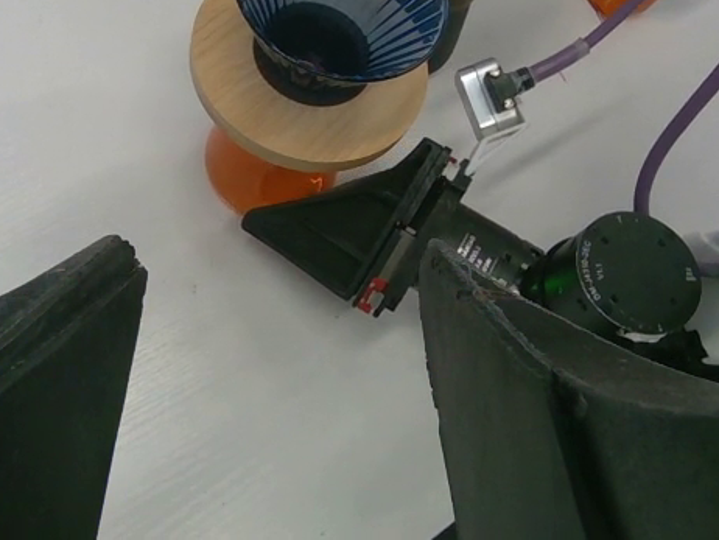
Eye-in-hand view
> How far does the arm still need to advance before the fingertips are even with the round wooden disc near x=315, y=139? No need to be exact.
5 inches
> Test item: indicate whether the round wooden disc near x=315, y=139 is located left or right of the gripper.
Right
